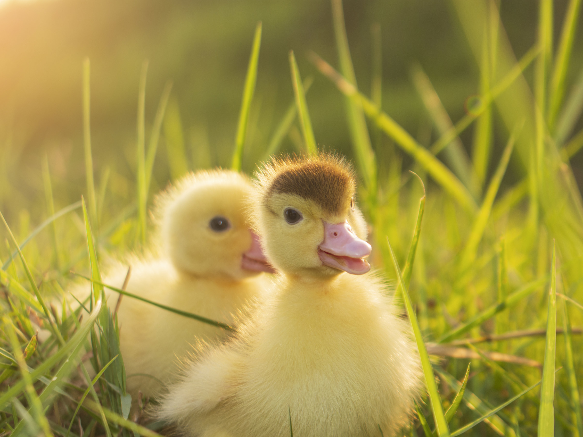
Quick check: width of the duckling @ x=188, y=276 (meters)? 0.056 m
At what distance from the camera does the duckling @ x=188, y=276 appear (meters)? 0.277 m
